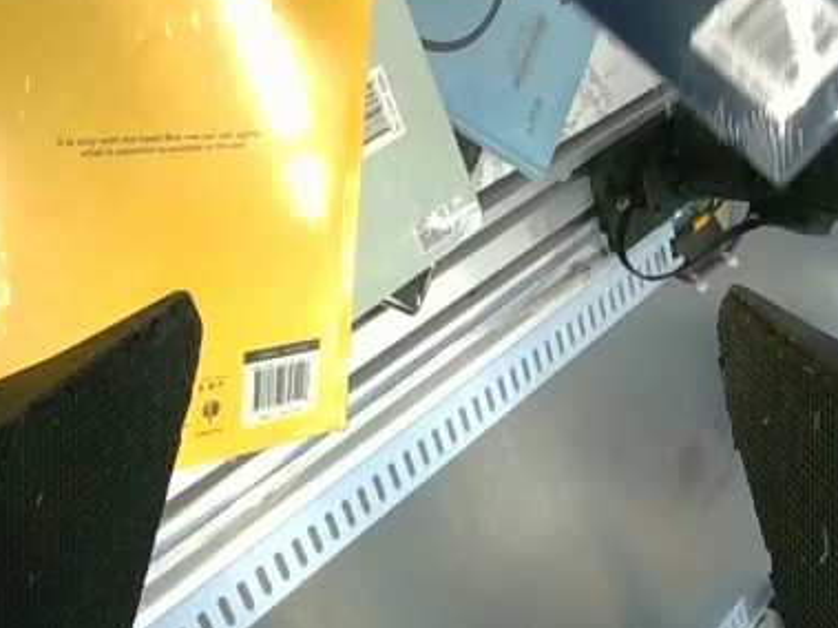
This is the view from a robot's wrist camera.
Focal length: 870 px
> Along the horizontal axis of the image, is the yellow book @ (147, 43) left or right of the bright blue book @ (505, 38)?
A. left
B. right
A. left
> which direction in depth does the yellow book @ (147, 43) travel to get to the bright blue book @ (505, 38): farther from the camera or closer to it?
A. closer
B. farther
B. farther
